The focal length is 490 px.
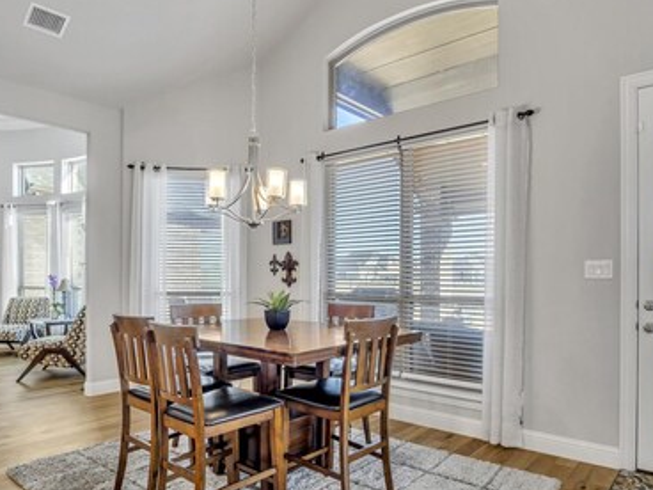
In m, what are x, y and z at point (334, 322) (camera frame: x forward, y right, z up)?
(3.31, 0.06, -0.54)

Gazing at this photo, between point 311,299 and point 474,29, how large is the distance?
2552 millimetres

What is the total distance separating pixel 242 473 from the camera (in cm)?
260

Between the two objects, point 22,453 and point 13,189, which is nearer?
point 22,453

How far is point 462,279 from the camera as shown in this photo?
3633 mm

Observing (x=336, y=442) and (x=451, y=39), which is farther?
(x=451, y=39)

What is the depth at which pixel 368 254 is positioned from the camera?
13.9 feet

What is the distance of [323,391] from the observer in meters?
2.50

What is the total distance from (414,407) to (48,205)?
6.67m

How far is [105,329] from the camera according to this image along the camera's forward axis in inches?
191

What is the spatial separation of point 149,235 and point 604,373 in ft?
13.6

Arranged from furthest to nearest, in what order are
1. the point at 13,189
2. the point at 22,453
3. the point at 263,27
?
1. the point at 13,189
2. the point at 263,27
3. the point at 22,453

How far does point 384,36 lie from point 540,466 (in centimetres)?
359

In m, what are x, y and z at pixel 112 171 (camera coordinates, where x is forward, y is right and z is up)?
(5.07, -2.11, 0.71)

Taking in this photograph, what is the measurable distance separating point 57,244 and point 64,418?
4.44 metres

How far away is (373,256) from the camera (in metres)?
4.18

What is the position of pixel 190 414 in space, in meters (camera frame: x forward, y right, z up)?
(2.17, -0.60, -0.77)

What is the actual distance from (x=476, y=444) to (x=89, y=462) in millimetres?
2476

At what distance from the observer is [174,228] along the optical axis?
5.14m

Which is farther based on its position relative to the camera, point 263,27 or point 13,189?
point 13,189

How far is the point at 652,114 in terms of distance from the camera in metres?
2.75

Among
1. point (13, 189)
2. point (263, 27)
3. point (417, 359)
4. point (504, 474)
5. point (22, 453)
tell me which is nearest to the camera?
point (504, 474)

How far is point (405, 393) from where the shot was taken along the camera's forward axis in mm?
3825
